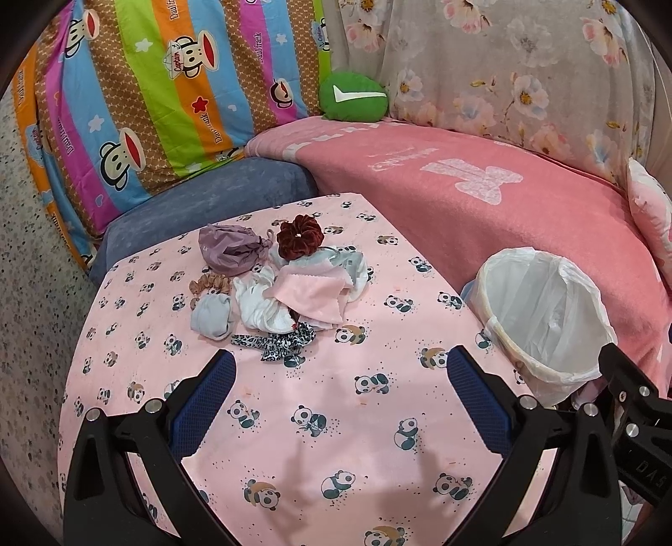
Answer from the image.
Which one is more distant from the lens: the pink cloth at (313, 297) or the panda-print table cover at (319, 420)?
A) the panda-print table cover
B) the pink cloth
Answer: B)
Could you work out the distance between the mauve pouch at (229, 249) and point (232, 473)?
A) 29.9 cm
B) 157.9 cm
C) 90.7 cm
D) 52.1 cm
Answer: A)
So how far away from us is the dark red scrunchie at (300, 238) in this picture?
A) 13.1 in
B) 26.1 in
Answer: A)
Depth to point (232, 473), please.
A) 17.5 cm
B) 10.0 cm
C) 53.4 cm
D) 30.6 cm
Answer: A)
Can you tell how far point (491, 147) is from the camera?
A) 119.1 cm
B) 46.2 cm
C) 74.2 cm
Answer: C)
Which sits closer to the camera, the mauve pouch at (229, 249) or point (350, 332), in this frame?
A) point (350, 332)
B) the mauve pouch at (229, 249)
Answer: A)
